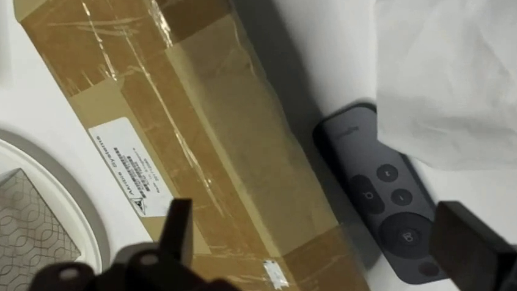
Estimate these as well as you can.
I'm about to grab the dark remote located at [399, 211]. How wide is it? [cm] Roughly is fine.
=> Roughly 5 centimeters.
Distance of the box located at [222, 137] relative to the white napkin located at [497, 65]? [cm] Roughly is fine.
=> Close to 15 centimeters.
